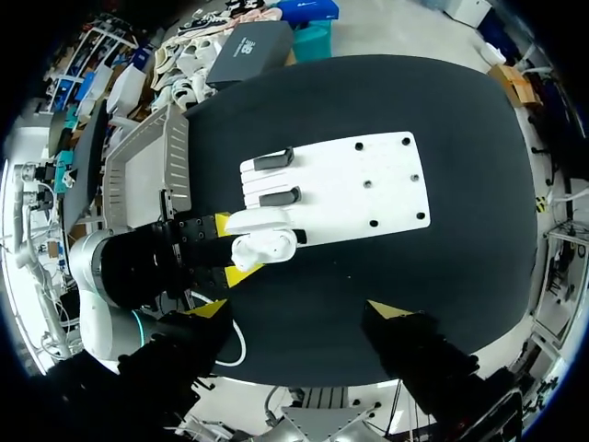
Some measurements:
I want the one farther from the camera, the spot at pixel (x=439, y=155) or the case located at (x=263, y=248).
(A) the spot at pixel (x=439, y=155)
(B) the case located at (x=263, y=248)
(A) the spot at pixel (x=439, y=155)
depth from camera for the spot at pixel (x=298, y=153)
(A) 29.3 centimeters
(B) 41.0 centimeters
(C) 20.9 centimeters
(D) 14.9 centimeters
(A) 29.3 centimeters
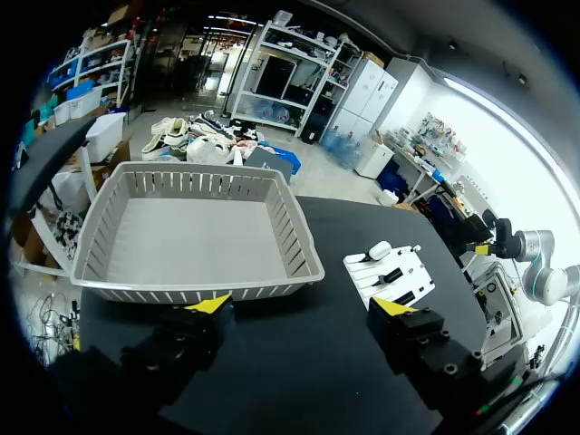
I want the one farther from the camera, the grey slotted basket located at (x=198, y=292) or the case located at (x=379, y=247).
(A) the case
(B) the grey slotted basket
(A) the case
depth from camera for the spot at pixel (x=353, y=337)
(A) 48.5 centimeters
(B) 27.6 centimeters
(B) 27.6 centimeters
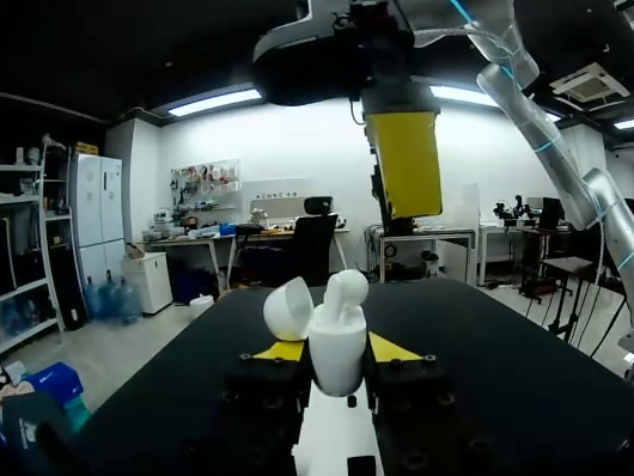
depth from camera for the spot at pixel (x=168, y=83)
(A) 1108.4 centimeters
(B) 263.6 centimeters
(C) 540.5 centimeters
(B) 263.6 centimeters
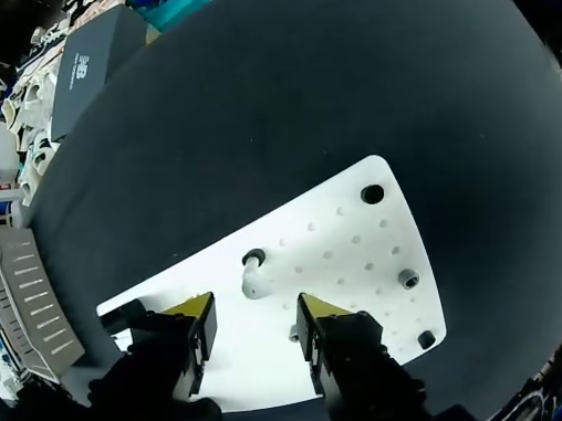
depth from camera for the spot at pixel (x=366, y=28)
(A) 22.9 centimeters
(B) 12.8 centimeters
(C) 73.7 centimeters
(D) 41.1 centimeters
(B) 12.8 centimeters
